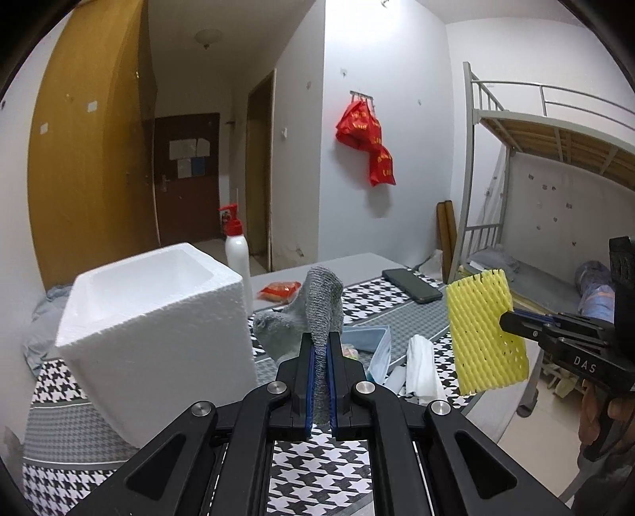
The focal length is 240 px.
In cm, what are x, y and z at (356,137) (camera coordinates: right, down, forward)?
(22.6, -85.3, 132.3)

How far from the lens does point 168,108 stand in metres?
2.470

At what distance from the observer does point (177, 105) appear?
2523 millimetres

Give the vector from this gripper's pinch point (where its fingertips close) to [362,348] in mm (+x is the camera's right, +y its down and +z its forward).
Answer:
(64, 72, 218)

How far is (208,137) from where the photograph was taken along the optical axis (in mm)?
3014

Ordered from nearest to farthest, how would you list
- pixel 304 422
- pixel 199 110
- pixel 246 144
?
pixel 304 422, pixel 246 144, pixel 199 110

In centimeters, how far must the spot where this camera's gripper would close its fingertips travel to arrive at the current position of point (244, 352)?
12.2

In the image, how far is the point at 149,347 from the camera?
0.485ft

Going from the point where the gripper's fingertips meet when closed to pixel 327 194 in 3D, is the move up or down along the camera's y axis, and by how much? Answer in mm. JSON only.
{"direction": "up", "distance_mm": 546}

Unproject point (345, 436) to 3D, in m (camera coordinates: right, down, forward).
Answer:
(0.009, 0.052, 0.067)

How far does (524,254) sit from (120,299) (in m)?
2.541

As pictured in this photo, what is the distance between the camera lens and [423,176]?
6.217 feet

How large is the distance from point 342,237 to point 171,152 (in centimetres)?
305.6

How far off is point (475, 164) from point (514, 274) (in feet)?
4.028

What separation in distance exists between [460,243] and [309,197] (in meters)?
1.034

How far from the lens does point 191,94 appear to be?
2.561m

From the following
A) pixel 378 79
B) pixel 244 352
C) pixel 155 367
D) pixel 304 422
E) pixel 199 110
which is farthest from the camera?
pixel 199 110

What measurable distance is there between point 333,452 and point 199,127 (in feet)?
13.281

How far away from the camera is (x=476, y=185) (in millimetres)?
1942

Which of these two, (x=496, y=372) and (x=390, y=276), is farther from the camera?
(x=390, y=276)

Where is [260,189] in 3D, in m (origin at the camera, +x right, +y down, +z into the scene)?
(-0.691, -1.021, 2.709)

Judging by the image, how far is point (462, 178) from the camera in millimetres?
2051

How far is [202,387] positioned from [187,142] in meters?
3.889

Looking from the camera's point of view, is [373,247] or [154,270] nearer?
[154,270]

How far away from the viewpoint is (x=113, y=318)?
129mm

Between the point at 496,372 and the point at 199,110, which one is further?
the point at 199,110

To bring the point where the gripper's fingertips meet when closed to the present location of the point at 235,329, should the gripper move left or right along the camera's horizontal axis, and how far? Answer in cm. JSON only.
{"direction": "left", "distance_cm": 7.5}
